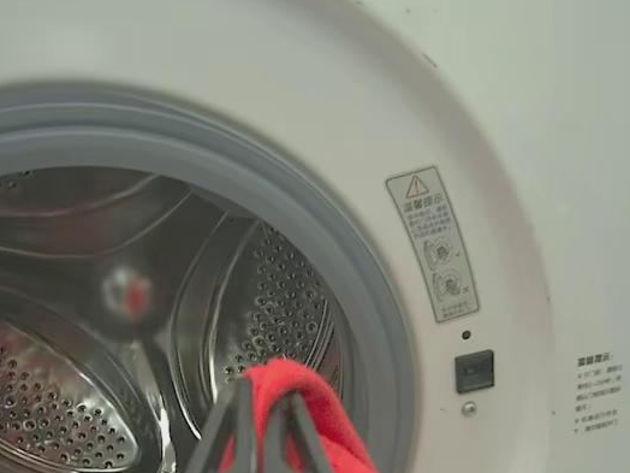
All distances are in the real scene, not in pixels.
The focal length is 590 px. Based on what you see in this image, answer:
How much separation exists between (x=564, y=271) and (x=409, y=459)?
0.382 feet

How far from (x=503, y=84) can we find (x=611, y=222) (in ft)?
0.28

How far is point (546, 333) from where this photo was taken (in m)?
0.28

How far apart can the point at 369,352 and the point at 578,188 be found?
0.11 metres

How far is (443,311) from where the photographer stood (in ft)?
0.92

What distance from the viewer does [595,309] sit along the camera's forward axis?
28.9 cm

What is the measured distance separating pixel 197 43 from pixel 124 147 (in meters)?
0.05

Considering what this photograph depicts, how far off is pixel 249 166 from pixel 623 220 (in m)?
0.17

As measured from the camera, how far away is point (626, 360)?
0.30 metres

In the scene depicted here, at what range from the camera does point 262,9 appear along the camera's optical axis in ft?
0.79

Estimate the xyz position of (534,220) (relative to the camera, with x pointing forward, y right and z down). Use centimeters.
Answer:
(26.8, 9.4, -0.6)

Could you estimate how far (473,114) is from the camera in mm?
254

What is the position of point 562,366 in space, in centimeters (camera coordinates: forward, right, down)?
(29.0, 11.9, 6.3)

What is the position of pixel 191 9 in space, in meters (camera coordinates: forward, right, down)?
(0.237, -0.048, -0.086)

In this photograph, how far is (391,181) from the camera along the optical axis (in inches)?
10.11

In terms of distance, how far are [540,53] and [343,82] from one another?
7.7cm

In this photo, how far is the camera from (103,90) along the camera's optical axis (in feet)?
0.79

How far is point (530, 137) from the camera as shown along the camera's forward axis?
0.850 ft
